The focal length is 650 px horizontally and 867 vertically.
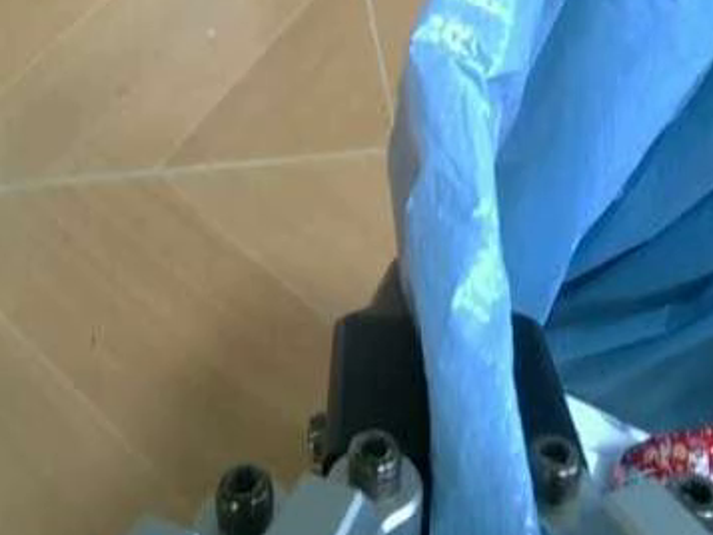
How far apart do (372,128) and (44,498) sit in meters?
0.336

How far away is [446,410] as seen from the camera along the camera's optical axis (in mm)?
86

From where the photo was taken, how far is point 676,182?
0.188 m

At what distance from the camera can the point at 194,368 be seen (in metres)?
0.463

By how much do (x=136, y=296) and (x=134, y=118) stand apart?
13.2cm

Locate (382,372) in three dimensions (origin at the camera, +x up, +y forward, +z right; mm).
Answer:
(-13, 103, 4)

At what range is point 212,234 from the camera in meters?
0.512

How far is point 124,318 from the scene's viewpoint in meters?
0.472

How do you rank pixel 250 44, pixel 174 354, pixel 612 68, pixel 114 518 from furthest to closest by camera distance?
pixel 250 44 → pixel 174 354 → pixel 114 518 → pixel 612 68

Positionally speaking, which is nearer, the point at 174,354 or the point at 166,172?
the point at 174,354

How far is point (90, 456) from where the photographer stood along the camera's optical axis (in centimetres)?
42.8

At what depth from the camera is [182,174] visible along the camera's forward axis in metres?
0.531

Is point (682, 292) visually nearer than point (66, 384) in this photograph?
Yes

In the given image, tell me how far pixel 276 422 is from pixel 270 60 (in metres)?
0.265

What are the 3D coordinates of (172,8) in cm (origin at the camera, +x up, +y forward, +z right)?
(18.0, 60.9, -17.1)

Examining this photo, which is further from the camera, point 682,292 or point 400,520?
point 682,292

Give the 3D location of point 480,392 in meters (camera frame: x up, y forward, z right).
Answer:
(-0.012, 0.085, 0.016)

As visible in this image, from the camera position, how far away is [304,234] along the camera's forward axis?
0.521m

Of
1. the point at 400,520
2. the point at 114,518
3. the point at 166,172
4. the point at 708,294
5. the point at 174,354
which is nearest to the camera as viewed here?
the point at 400,520

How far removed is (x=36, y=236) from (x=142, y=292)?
8.9 centimetres

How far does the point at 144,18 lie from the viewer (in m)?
0.599

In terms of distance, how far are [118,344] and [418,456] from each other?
0.412 m

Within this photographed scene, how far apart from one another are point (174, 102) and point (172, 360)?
0.186 m
